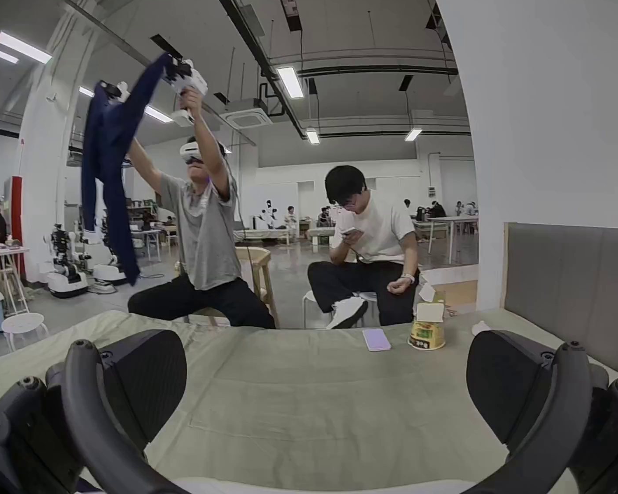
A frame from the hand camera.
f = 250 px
Which object lies further away from the lens, the point at (508, 166) or the point at (319, 102)?
A. the point at (319, 102)
B. the point at (508, 166)
A.
Work out whether the point at (351, 296) or the point at (392, 326) is the more distant one.
A. the point at (351, 296)
B. the point at (392, 326)
A.
Has the point at (255, 164) got more than 16 feet of space between it and the camera?
A. No
B. Yes
B.
Compute the depth of the point at (449, 163) in camera coordinates.
A. 51.5 feet
B. 26.5 feet
C. 7.0 feet
D. 13.7 feet
B.
How far does the camera sit from the point at (174, 20)?
A. 10.9 feet
B. 3.5 feet
C. 6.1 feet
A.
how far the point at (392, 326) from the point at (319, 102)
A. 7.9 feet
B. 4.0 feet
C. 15.5 feet
D. 30.6 feet
D.
How far apart are the point at (449, 163) and the point at (174, 20) in real space, point to point?
A. 45.2 feet
B. 32.2 feet
B.
